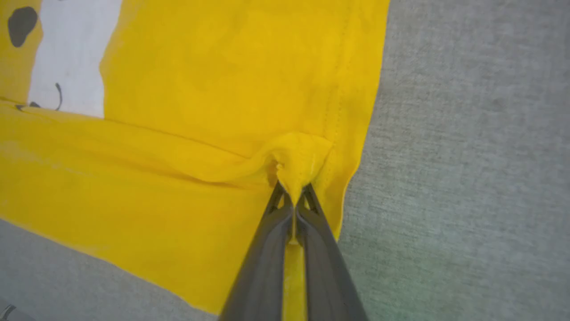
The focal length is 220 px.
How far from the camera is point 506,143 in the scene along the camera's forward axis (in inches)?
3.09

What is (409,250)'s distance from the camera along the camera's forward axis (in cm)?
8.8

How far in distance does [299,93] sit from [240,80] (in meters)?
0.028

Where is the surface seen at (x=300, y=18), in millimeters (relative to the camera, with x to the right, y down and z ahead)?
(6, -58, 90)

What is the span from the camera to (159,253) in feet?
0.375

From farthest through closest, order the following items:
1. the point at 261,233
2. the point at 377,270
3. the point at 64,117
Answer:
1. the point at 64,117
2. the point at 377,270
3. the point at 261,233

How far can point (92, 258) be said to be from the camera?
133 mm

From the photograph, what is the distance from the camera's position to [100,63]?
0.389ft

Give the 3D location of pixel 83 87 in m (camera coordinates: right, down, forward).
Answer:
(-0.116, -0.041, 0.122)

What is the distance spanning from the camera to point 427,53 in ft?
0.275

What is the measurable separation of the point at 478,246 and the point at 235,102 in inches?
4.54

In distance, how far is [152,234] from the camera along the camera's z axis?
0.375ft

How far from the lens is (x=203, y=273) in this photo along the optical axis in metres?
0.110

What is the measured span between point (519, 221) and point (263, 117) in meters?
0.108

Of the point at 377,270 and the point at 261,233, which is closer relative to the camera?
the point at 261,233

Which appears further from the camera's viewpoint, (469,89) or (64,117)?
(64,117)

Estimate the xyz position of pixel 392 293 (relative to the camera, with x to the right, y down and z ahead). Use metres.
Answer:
(0.045, 0.056, 0.090)

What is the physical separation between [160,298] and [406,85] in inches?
6.50

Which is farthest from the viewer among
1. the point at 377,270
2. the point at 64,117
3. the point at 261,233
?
the point at 64,117

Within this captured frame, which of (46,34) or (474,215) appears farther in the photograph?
(46,34)

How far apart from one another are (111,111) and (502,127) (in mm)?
180

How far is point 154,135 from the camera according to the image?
10.9 centimetres

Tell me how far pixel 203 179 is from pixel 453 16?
0.123 metres
